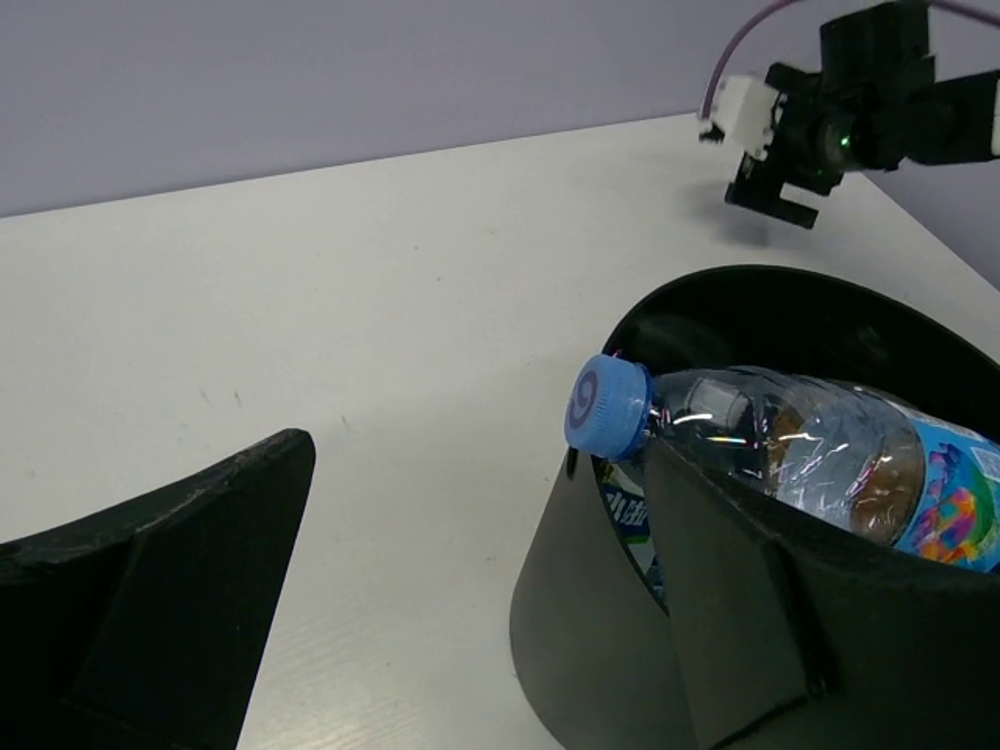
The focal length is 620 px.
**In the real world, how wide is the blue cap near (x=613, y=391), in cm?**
2.4 cm

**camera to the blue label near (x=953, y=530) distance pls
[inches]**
7.2 in

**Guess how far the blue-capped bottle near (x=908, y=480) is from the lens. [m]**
0.183 m

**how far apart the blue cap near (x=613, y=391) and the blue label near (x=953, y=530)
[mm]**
113 mm

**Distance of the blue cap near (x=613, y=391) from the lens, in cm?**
17.7 cm

